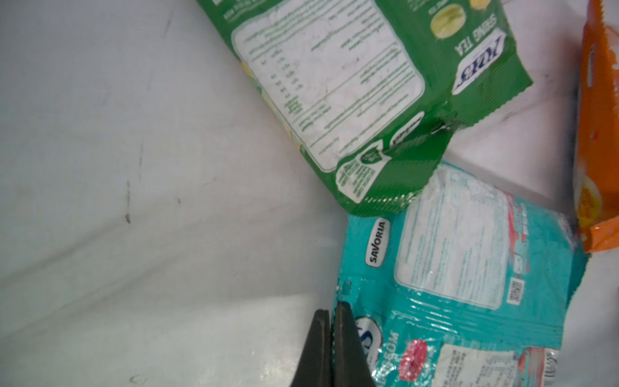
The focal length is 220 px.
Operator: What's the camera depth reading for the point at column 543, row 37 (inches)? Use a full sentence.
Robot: Measured from the camera, the point at column 543, row 37 is 5.2 inches away.
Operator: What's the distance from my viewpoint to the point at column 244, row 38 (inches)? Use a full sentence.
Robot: The camera sees the point at column 244, row 38 at a depth of 3.0 inches.
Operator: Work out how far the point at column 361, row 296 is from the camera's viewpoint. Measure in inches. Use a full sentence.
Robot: By my estimate, the point at column 361, row 296 is 3.7 inches from the camera.
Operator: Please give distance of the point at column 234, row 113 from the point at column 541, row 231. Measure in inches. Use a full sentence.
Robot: The point at column 541, row 231 lies at a distance from the point at column 234, row 113 of about 6.6 inches.
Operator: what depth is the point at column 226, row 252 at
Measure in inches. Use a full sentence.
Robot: By my estimate, the point at column 226, row 252 is 3.8 inches from the camera.
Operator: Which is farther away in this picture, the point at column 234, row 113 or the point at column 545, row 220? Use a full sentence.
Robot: Of the two, the point at column 234, row 113 and the point at column 545, row 220, the farther is the point at column 545, row 220.
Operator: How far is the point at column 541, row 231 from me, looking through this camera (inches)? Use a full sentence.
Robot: Seen from the camera, the point at column 541, row 231 lies at a depth of 4.7 inches.
